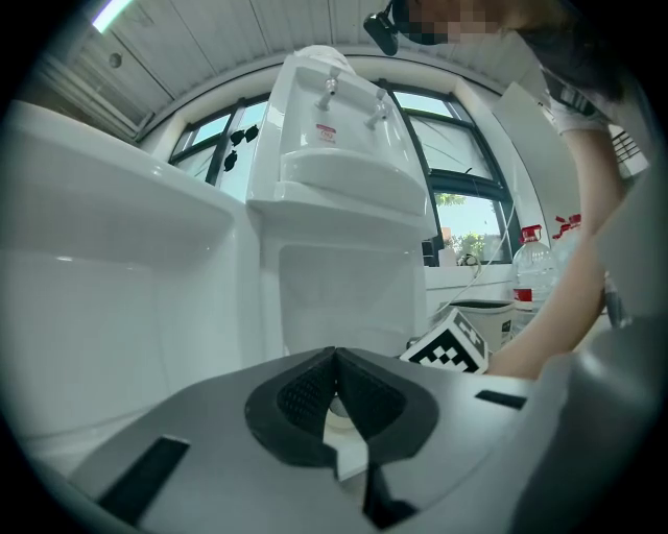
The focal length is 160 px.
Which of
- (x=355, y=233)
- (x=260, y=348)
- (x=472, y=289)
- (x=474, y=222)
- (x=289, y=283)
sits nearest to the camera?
(x=260, y=348)

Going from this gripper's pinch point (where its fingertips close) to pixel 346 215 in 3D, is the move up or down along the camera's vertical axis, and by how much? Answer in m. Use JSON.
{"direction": "up", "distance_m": 0.113}

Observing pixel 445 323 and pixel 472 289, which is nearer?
pixel 445 323

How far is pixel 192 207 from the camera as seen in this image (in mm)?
87

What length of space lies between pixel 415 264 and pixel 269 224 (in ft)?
0.83

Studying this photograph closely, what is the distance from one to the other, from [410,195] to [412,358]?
0.664 feet

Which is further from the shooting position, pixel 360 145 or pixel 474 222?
pixel 474 222

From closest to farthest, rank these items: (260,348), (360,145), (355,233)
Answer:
(260,348)
(355,233)
(360,145)

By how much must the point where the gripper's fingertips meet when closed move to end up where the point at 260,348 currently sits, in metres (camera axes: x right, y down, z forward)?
(-0.078, 0.026, 0.026)

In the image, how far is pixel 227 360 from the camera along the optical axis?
113mm

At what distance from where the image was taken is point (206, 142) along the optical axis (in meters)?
1.21

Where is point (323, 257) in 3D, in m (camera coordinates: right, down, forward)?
(-0.012, -0.014, 0.204)

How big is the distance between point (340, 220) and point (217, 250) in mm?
131

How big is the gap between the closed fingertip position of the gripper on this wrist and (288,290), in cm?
9.9

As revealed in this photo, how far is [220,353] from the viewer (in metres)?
0.11

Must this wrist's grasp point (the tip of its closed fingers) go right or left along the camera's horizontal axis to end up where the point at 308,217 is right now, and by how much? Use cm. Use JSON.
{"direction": "left", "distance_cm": 3.4}

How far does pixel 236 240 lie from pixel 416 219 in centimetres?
23.9

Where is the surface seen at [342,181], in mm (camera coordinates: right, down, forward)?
(11, -92, 156)

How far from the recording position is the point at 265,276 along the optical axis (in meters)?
0.16

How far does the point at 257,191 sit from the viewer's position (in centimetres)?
13.2

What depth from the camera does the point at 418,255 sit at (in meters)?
0.28

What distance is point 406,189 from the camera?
0.610ft

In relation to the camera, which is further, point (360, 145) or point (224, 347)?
point (360, 145)

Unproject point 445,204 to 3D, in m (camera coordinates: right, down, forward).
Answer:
(0.851, -0.474, 0.993)

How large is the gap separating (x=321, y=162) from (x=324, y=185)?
0.077 ft

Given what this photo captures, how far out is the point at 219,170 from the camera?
114.6 cm

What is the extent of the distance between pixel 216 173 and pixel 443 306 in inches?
75.92
